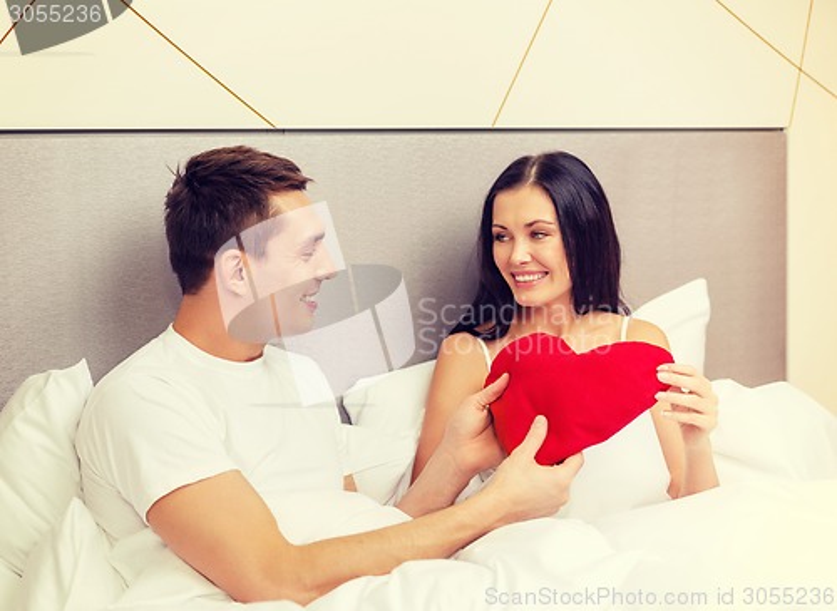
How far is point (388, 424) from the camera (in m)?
1.668
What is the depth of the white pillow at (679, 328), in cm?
197.9
